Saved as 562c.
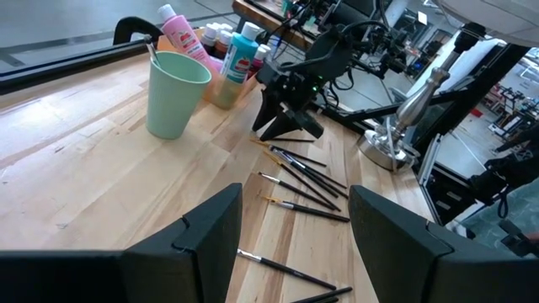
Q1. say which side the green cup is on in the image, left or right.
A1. Left

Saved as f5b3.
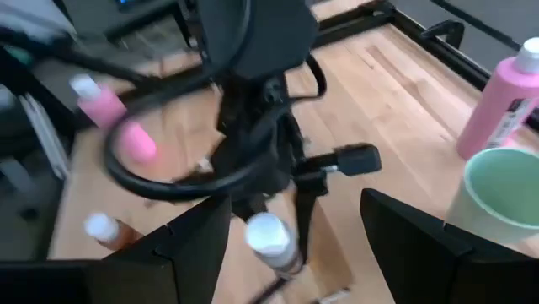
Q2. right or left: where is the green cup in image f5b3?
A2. Right

